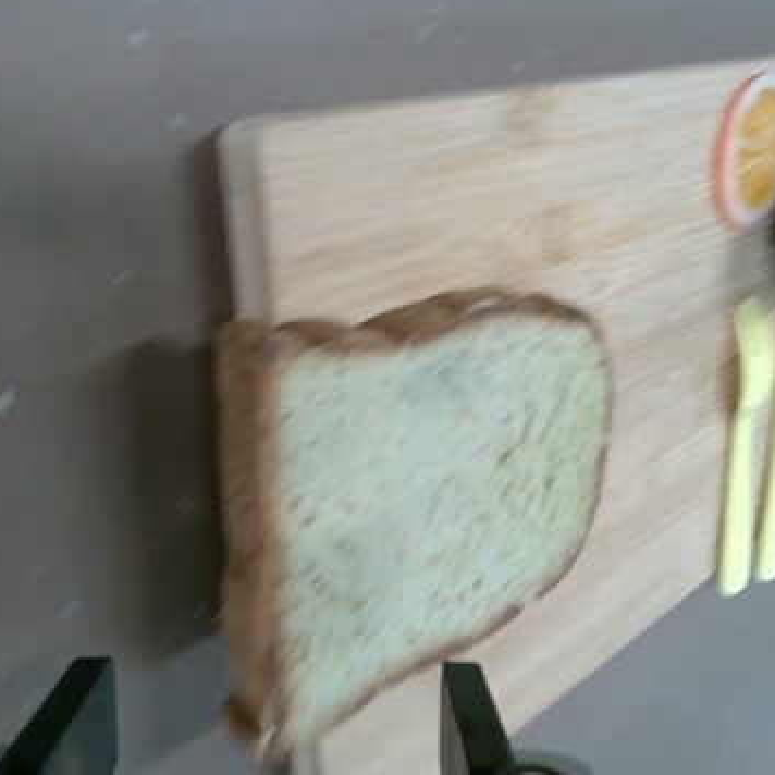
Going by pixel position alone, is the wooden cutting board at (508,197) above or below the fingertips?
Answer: above
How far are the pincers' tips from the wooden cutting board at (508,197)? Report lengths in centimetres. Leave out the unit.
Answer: 15.6
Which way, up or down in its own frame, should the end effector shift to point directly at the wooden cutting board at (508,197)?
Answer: up
